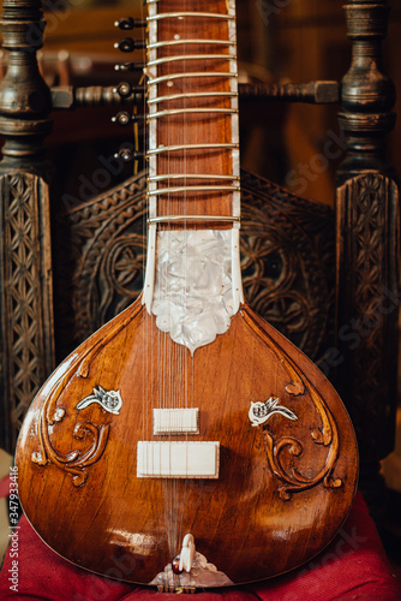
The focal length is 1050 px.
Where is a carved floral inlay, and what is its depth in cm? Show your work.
Location: (294, 444)
Edges: (244, 309), (311, 487)
Span in the image = sqrt((311 - 244)**2 + (487 - 309)**2) = 190 px
Actual span ~ 18.6 cm
Depth = focal length * actual span / span in the image = 1050 * 18.6 / 190 = 102.8 cm
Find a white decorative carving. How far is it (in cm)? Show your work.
Location: (196, 284)
Edges: (191, 352), (203, 230)
Span in the image = sqrt((203 - 191)**2 + (352 - 230)**2) = 123 px
Actual span ~ 12.5 cm
Depth = focal length * actual span / span in the image = 1050 * 12.5 / 123 = 106.7 cm
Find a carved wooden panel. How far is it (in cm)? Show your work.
Location: (264, 261)
Edges: (58, 261), (331, 263)
Span in the image = sqrt((331 - 58)**2 + (263 - 261)**2) = 273 px
Actual span ~ 33.2 cm
Depth = focal length * actual span / span in the image = 1050 * 33.2 / 273 = 127.7 cm
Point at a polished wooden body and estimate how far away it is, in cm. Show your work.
Location: (221, 512)
Edges: (17, 452), (355, 454)
Span in the image = sqrt((355 - 17)**2 + (454 - 452)**2) = 338 px
Actual span ~ 33.2 cm
Depth = focal length * actual span / span in the image = 1050 * 33.2 / 338 = 103.1 cm
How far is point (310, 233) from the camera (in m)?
1.273
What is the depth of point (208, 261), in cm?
106.8
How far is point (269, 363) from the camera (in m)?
1.040
